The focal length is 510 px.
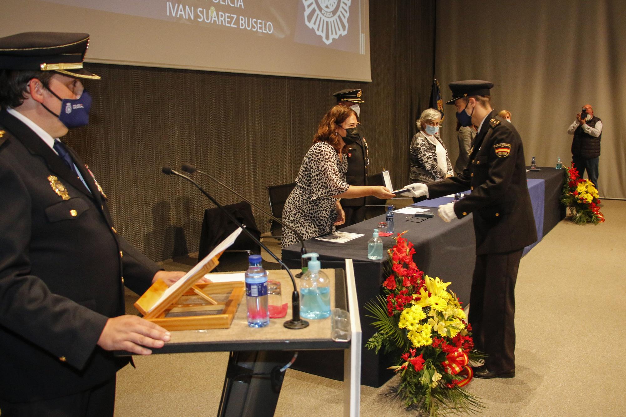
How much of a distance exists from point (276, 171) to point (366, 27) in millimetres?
2588

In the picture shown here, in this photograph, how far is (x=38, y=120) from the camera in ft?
4.09

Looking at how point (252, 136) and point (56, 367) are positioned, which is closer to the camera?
point (56, 367)

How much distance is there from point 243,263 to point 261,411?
81.7 inches

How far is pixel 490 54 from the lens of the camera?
1023 centimetres

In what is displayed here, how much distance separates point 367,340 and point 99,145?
2961 millimetres

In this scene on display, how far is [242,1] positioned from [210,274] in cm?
426

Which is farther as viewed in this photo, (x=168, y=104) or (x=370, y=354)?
(x=168, y=104)

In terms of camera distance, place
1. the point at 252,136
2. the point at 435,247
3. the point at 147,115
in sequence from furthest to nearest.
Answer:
the point at 252,136 > the point at 147,115 > the point at 435,247

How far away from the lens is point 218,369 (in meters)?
2.96

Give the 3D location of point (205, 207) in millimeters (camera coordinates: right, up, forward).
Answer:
(-1149, 10, 5484)

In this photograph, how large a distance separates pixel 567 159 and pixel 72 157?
10201mm

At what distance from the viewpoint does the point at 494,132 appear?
265 centimetres

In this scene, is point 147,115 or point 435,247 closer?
point 435,247

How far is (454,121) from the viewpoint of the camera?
35.7 feet

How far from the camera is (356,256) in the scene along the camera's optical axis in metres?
2.61

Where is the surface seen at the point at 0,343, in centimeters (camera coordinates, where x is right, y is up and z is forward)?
(-74, -32, 121)

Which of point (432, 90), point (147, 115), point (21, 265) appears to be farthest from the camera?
point (432, 90)

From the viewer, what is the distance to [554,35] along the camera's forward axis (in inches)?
378

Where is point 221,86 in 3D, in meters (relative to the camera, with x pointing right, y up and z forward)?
(-0.97, 1.30, 5.44)

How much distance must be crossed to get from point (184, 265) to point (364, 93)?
4.43 metres

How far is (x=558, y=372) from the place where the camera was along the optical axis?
2891 mm

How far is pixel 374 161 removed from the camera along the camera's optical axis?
8.77m
